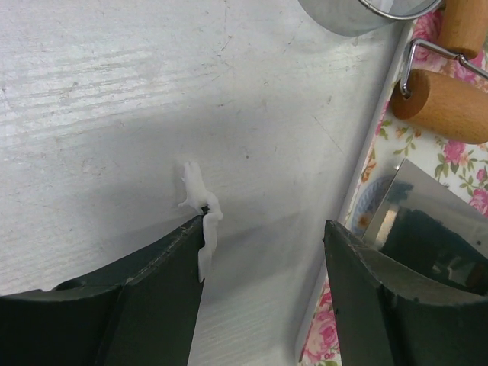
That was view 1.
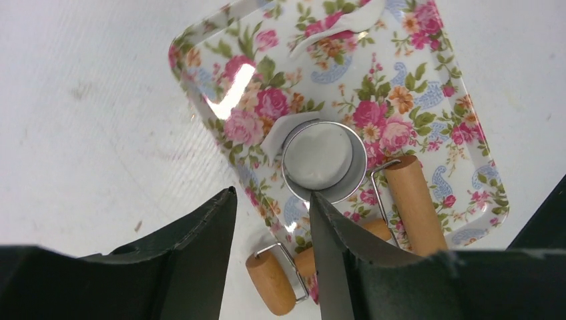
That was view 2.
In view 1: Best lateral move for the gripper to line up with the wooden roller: right.
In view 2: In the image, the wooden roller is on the right.
